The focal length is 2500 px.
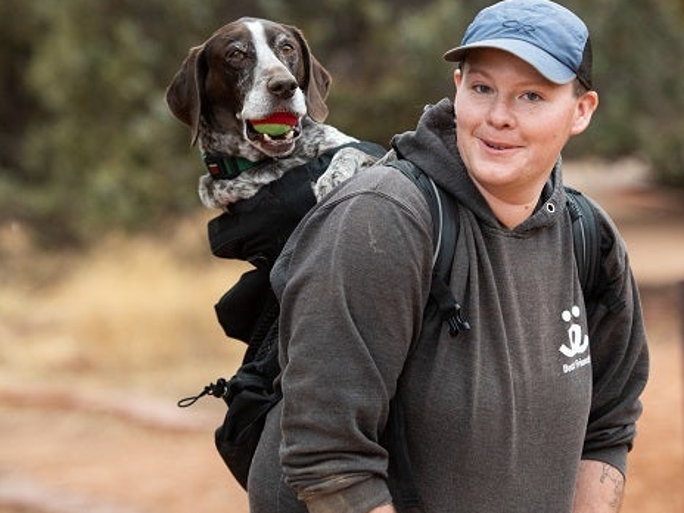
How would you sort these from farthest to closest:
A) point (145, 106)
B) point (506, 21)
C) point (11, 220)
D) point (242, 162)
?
point (11, 220)
point (145, 106)
point (242, 162)
point (506, 21)

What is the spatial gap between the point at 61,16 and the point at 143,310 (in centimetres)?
615

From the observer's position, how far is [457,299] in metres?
3.94

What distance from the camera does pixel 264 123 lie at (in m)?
4.98

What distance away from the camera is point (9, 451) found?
16.1m

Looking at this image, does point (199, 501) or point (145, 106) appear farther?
point (145, 106)

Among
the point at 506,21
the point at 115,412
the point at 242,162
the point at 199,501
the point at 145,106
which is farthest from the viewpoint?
the point at 145,106

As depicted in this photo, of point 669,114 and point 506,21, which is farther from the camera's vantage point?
point 669,114

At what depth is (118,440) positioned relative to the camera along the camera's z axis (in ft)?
53.0

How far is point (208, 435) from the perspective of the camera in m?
15.8

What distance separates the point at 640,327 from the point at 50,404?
45.9 ft

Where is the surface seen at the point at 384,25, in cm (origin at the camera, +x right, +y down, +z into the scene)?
(44, -244, 2648)

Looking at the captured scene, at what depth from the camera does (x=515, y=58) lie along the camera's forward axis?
13.4ft

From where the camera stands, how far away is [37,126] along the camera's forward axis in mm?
36331

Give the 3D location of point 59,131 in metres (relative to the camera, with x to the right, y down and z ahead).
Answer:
(-3.31, -1.46, 29.33)

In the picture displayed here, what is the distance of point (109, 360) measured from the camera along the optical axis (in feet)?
68.2

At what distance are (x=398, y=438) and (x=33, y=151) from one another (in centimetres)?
2958

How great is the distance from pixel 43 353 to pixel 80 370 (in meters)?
0.93

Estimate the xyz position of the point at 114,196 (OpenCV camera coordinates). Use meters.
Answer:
(-2.37, -0.62, 26.04)

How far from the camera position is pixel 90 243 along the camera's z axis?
30.6 metres

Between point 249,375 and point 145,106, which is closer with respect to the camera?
point 249,375

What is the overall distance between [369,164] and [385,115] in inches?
807

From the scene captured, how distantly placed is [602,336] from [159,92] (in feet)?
70.4
